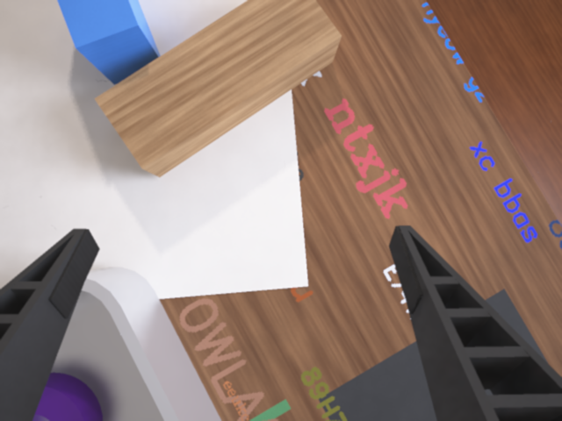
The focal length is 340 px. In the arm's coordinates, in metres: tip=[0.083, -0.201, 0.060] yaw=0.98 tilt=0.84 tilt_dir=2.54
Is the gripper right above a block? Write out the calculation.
Block: at (219, 79)
Spot straight below the gripper: (259, 236)
Offset right in the image ≈ -0.022 m
Offset up in the image ≈ 0.096 m
Image right, in the arm's axes = (cos(yaw), sin(yaw)) = (cos(0.98), sin(0.98)) = (0.557, 0.830)
Image up, in the arm's axes = (-sin(yaw), cos(yaw)) = (-0.830, 0.557)
Move = offset right × image right + offset up × image up = -0.022 × (0.557, 0.830) + 0.096 × (-0.830, 0.557) = (-0.092, 0.035) m
Target = tip + move = (0.083, -0.201) + (-0.092, 0.035) = (-0.009, -0.166) m
Length of the move = √((-0.092)² + 0.035²) = 0.098 m
Lined up (within 0.02 m)? 0.098 ≥ 0.02, so no
